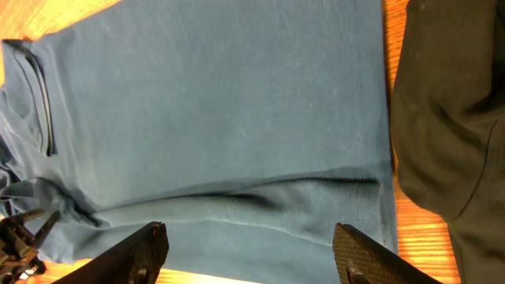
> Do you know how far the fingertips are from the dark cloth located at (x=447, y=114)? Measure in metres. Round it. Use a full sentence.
Measured at the fingertips, my distance to the dark cloth located at (x=447, y=114) is 0.15 m.
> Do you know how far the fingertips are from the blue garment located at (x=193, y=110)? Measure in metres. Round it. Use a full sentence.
Measured at the fingertips, my distance to the blue garment located at (x=193, y=110) is 0.21 m.
